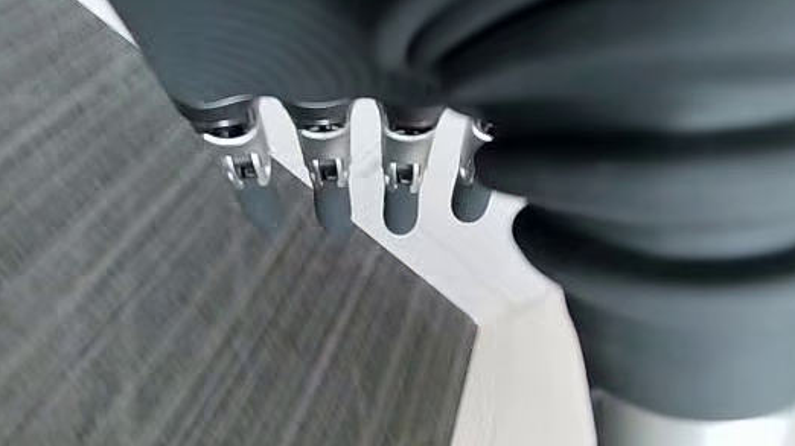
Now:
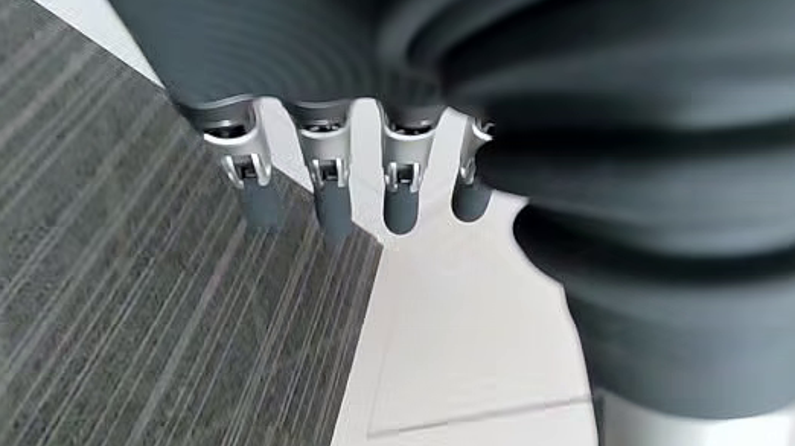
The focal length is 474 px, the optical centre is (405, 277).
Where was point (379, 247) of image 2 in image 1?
[475, 328]
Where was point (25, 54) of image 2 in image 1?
[175, 137]
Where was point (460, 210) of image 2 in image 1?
on the gripper
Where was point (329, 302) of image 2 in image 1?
[428, 387]
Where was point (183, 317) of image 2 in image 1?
[294, 402]
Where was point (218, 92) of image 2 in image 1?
on the gripper
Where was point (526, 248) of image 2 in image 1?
on the gripper
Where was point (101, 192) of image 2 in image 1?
[230, 272]
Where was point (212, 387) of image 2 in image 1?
out of view
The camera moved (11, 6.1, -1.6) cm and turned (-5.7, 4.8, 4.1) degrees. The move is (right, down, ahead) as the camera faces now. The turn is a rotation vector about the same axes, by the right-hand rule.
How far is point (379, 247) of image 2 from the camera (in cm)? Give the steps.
Match in image 1: (475, 328)
Lens distortion: small
Corrected for the turn = (475, 328) rotated by (5.7, -4.8, -4.1) degrees = (436, 277)
Shift in x = 436 - 379 = 57 px
Pixels from centre = 436 - 405 = 31 px
Depth = (focal length * move right - pixels from centre * move ahead) / shift = (474 * 11 - 31 * (-1.6)) / 57 = (5214 - (-49.6)) / 57 = 5263.6 / 57 = 92.3 cm
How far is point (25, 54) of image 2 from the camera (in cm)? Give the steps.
Match in image 1: (175, 137)
Lens distortion: small
Corrected for the turn = (175, 137) rotated by (5.7, -4.8, -4.1) degrees = (102, 96)
Shift in x = 102 - 25 = 77 px
Pixels from centre = 102 - 405 = -303 px
Depth = (focal length * move right - pixels from centre * move ahead) / shift = (474 * 11 - (-303) * (-1.6)) / 77 = (5214 - 484.8) / 77 = 4729.2 / 77 = 61.4 cm
